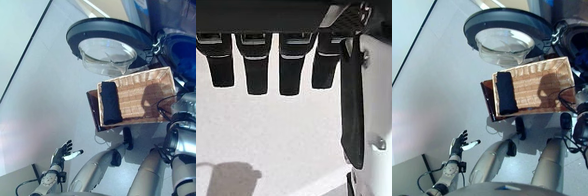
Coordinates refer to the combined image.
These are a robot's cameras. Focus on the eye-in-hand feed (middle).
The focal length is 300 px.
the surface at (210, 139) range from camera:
66 cm
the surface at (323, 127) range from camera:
74 cm
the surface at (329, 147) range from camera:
71 cm
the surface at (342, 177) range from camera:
68 cm
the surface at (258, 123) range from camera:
70 cm
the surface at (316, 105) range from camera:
76 cm
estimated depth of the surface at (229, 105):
71 cm
